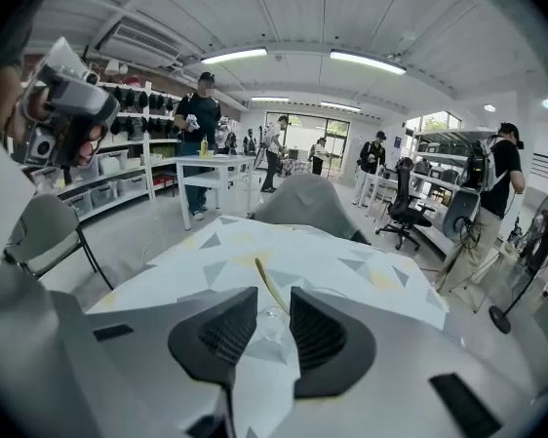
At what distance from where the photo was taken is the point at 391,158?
15.479ft

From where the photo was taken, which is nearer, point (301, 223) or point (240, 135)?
point (301, 223)

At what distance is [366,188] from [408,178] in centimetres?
137.6

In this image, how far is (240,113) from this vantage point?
4.893 meters

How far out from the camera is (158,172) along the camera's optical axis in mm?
2427

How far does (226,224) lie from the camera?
1.472 ft

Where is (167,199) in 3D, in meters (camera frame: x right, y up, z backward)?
(-1.905, 0.340, -2.287)

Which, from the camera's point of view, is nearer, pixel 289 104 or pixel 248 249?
pixel 248 249

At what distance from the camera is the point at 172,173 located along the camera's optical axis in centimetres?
237.5

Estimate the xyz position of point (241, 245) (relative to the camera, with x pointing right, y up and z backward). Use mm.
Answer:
(-85, -69, -375)

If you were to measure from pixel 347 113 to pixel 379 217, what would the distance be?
421.3 centimetres

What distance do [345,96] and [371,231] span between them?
3.667 metres

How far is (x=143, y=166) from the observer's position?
2027 millimetres

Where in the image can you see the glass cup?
(269,325)

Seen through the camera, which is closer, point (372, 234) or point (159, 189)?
point (372, 234)

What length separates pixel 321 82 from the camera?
279.7 centimetres

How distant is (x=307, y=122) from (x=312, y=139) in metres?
0.672

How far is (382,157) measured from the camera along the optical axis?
2.515m
